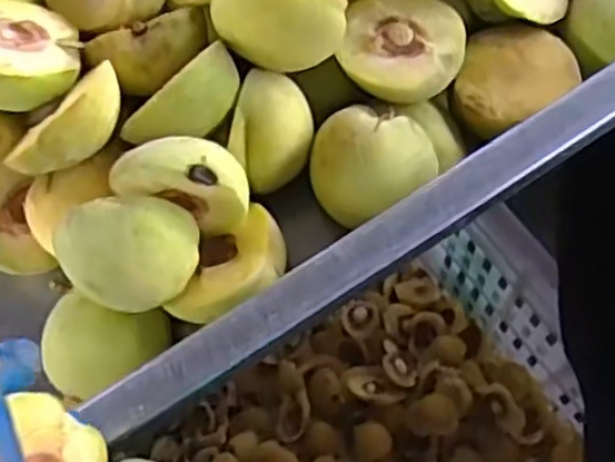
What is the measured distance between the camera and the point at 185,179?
322 millimetres

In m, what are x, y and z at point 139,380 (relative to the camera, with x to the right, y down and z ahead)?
(-0.064, 0.057, 0.315)

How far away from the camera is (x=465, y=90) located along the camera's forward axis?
38.7 centimetres

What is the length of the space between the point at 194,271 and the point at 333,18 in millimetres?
124

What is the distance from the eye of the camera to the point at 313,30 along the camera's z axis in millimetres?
348

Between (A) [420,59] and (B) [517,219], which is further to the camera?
(B) [517,219]

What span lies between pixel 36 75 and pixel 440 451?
42.7cm

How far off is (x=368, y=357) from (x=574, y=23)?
0.34 meters

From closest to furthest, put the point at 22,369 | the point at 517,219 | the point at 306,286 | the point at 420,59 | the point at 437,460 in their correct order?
the point at 22,369 < the point at 306,286 < the point at 420,59 < the point at 517,219 < the point at 437,460

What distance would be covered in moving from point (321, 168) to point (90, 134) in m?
0.10

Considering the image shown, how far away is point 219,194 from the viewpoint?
32.6 cm

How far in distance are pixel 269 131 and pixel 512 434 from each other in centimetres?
36.4

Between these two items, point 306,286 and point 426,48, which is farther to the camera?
point 426,48

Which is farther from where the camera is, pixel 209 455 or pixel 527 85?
pixel 209 455

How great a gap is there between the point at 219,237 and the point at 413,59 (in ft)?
0.39

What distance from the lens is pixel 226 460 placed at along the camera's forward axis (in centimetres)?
65.4

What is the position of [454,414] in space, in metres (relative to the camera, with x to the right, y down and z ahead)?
(0.113, 0.142, 0.619)

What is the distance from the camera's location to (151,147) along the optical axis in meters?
0.32

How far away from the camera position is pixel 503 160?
1.113ft

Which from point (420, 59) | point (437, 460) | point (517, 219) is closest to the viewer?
point (420, 59)

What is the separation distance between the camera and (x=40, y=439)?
26.3cm

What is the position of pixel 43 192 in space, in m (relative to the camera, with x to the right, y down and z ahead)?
(-0.112, -0.017, 0.352)

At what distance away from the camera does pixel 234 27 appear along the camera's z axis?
0.35m
